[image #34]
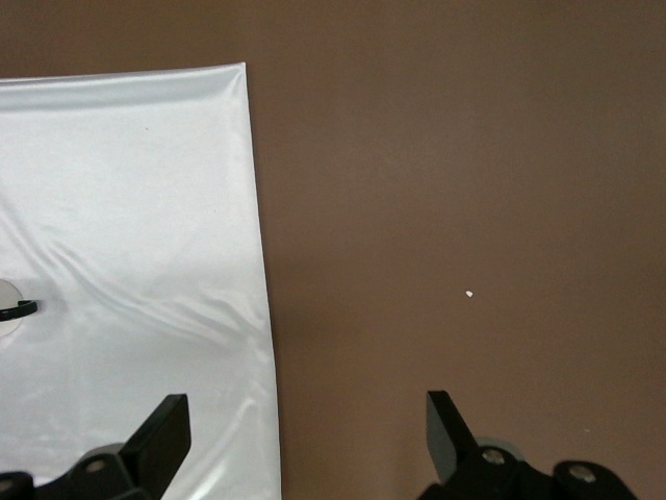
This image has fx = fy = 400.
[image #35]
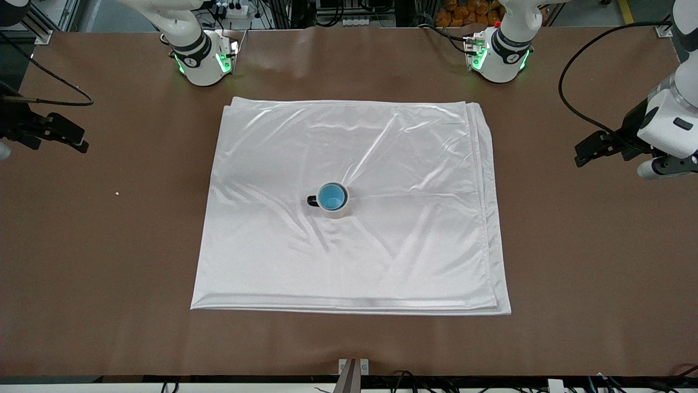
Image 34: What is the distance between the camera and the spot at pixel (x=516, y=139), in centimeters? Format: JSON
{"estimate_cm": 57.5}
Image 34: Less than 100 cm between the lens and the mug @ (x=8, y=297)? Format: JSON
{"estimate": true}
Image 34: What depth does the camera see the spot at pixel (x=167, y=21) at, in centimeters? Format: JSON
{"estimate_cm": 55.2}
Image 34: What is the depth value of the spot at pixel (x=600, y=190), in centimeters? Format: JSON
{"estimate_cm": 58.5}
